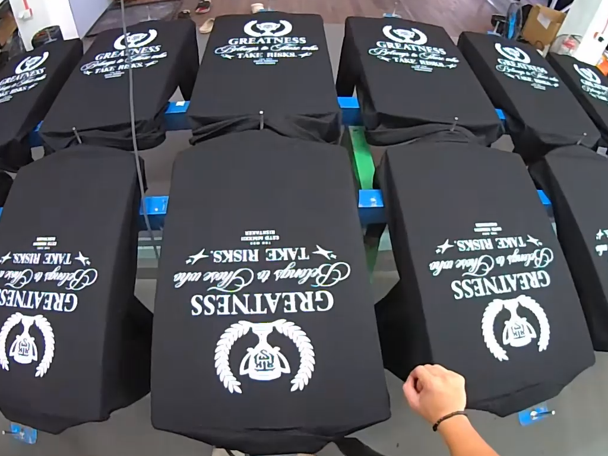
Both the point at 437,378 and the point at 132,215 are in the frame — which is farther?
the point at 132,215

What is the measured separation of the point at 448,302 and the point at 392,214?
248mm

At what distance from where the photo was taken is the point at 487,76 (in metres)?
1.125

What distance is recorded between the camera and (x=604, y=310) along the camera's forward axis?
667 mm

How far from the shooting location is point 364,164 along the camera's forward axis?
1.005 metres

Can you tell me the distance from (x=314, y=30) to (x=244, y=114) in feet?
1.697

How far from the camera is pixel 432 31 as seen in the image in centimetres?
124.8

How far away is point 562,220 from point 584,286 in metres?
0.199

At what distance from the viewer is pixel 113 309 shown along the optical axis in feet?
2.113

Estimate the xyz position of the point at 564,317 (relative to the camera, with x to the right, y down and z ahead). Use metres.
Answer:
(0.567, 0.201, 0.637)

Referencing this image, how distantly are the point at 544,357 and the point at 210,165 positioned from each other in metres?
0.843

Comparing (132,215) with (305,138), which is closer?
(132,215)

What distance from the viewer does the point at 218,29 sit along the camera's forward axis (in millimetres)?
1162

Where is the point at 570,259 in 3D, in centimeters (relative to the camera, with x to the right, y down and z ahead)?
(71.5, 9.0, 79.1)

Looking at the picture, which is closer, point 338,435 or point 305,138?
point 338,435

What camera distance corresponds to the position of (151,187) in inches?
76.08

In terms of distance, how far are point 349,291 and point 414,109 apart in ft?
1.896

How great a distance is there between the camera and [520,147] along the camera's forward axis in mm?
1051

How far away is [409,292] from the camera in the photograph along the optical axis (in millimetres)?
711

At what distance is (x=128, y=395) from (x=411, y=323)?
23.16 inches

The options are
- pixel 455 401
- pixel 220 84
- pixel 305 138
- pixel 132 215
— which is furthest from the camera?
pixel 220 84

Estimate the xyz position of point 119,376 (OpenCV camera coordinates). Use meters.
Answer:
(-0.365, 0.288, 0.608)

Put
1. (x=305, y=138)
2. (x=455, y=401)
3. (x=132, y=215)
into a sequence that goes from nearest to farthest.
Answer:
(x=455, y=401) → (x=132, y=215) → (x=305, y=138)
